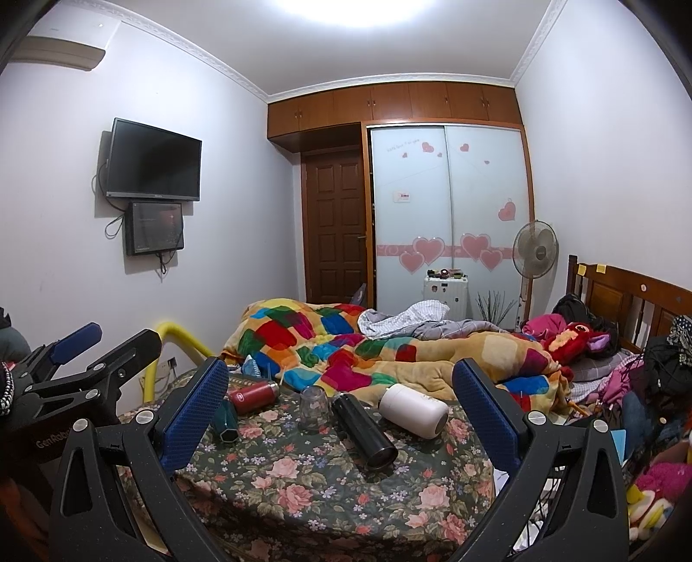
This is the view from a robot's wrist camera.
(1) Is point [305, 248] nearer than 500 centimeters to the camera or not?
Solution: Yes
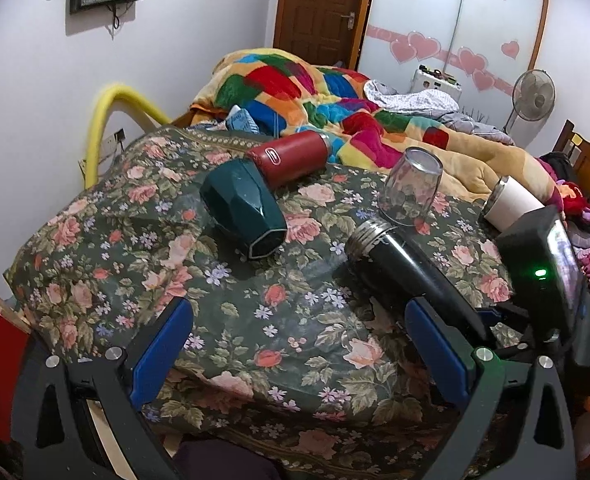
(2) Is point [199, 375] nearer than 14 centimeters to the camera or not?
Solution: No
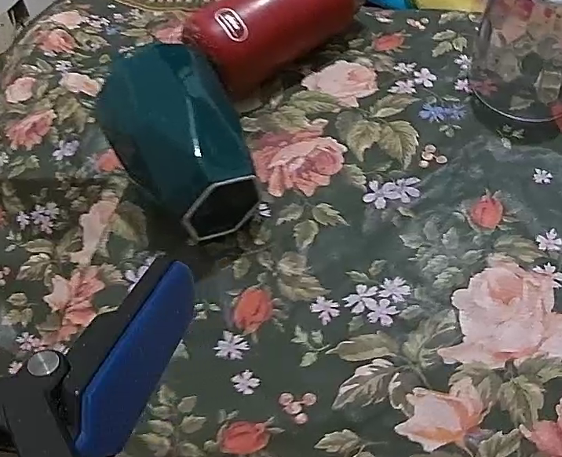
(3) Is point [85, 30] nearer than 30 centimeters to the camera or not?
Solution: No
